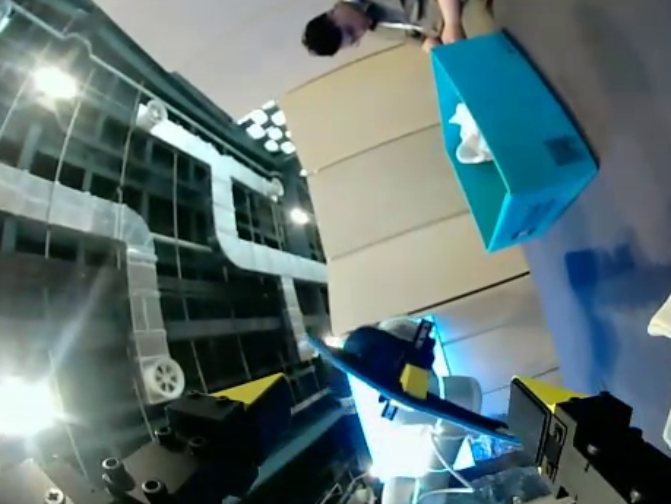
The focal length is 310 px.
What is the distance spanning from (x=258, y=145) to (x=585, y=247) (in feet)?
22.158

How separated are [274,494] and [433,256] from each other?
4.787 meters

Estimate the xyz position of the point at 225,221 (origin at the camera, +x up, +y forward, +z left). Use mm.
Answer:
(574, 5462, 2053)

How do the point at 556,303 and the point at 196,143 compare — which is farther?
the point at 196,143

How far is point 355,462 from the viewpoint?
18.641 ft

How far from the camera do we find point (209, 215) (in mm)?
5315

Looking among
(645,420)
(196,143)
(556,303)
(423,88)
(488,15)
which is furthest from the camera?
(196,143)

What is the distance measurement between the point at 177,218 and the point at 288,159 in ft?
9.169

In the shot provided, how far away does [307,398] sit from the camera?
19.755 feet

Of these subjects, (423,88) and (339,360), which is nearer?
(339,360)

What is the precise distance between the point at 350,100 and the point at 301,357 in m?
5.306

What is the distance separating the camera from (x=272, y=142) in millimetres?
6204

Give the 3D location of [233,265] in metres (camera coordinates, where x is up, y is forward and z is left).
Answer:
(-0.218, 5.426, 1.884)

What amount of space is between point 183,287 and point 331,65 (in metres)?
3.937

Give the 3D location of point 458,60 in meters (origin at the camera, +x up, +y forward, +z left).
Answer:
(0.310, 0.393, -0.176)

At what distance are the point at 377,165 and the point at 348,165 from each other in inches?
10.27

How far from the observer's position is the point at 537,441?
69 mm

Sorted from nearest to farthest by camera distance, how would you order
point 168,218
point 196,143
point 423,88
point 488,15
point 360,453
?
point 488,15
point 423,88
point 168,218
point 196,143
point 360,453

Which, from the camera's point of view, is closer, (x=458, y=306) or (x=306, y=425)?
(x=458, y=306)

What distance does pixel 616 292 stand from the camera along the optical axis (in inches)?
12.44

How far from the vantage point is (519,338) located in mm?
1659

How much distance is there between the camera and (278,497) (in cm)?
396.8

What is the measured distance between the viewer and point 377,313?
2033 mm
